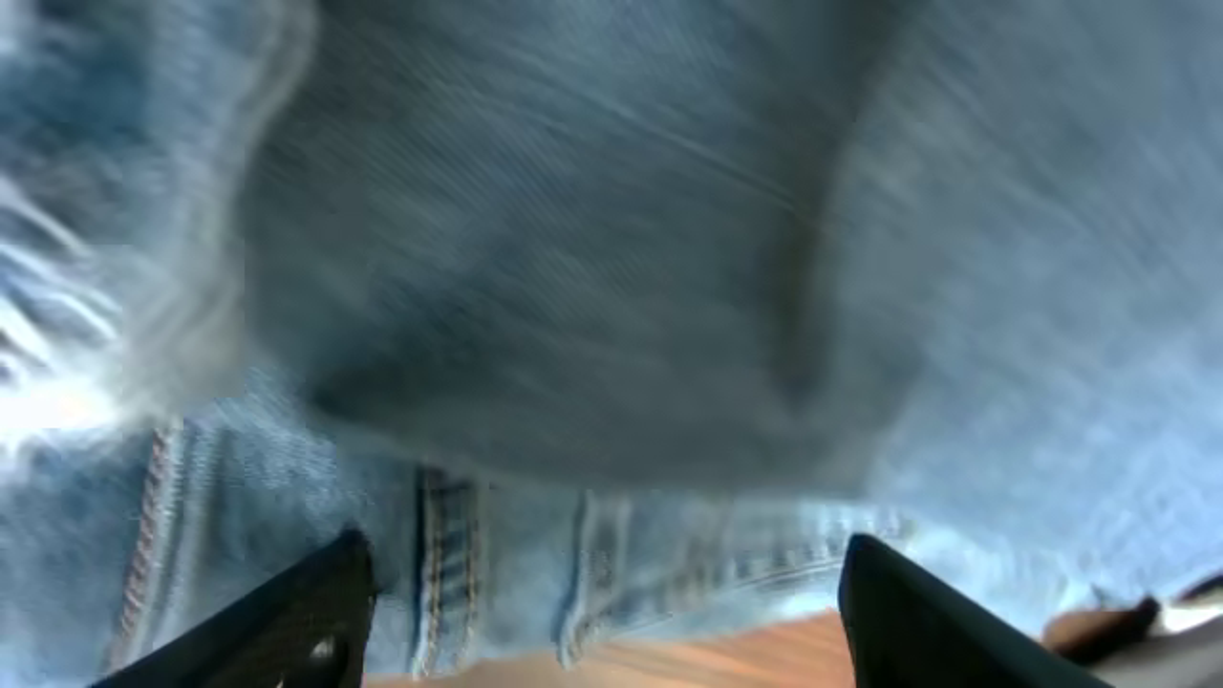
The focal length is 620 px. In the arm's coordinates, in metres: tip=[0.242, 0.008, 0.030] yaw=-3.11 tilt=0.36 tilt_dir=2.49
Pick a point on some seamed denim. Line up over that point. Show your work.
Seamed denim: pixel (631, 287)
Where the gripper would land: (570, 443)
Error right in the image: about 0.014 m
Error up in the image: about 0.026 m
Image right, in the arm's axes = (cos(yaw), sin(yaw)) = (cos(-3.11), sin(-3.11)) = (-1.000, -0.032)
Image up, in the arm's axes = (-sin(yaw), cos(yaw)) = (0.032, -1.000)
Move = error right * image right + error up * image up = 0.014 * (-1.000, -0.032) + 0.026 * (0.032, -1.000) = (-0.013, -0.026) m
Target = tip + move = (0.242, 0.008) + (-0.013, -0.026) = (0.229, -0.018) m
Distance to move = sqrt((-0.013)^2 + (-0.026)^2) = 0.029 m
Lined up already (within 0.02 m)? 0.029 >= 0.02, so no
